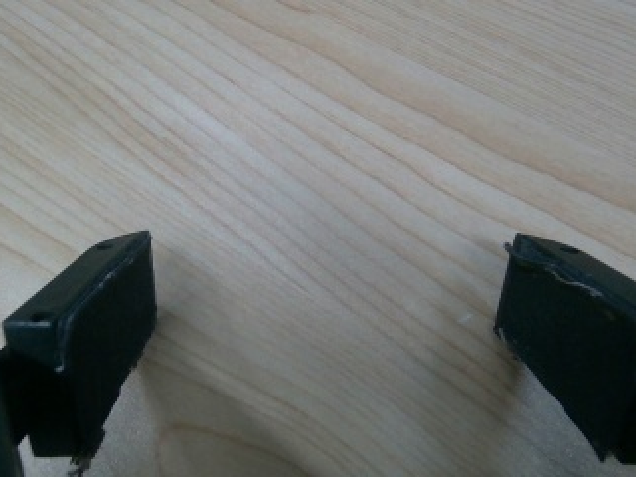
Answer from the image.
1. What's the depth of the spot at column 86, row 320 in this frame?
In camera coordinates, the spot at column 86, row 320 has a depth of 62mm.
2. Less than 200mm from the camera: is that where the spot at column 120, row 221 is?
yes
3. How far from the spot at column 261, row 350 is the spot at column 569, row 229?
The real-world distance between the spot at column 569, row 229 and the spot at column 261, row 350 is approximately 86mm.
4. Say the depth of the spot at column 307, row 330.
From the viewpoint of this photo, the spot at column 307, row 330 is 102mm away.
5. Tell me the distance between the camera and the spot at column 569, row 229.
In this image, the depth of the spot at column 569, row 229 is roughly 119mm.
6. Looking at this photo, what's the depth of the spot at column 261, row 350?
Measured from the camera, the spot at column 261, row 350 is 99mm away.
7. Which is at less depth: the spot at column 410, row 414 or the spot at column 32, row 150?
Between the spot at column 410, row 414 and the spot at column 32, row 150, the one more in the foreground is the spot at column 410, row 414.
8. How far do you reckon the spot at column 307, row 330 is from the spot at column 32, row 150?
The spot at column 307, row 330 and the spot at column 32, row 150 are 96mm apart.
